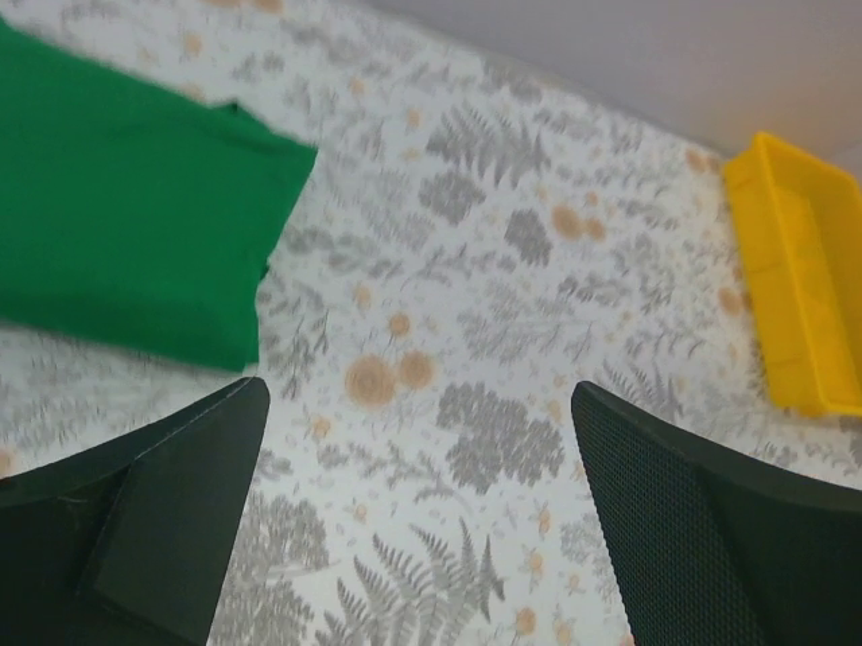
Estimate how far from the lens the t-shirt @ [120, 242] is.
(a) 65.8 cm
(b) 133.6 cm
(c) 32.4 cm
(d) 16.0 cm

c

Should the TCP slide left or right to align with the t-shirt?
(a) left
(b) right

a

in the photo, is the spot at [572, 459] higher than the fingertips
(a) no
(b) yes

a

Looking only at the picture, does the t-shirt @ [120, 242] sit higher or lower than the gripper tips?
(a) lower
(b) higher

b

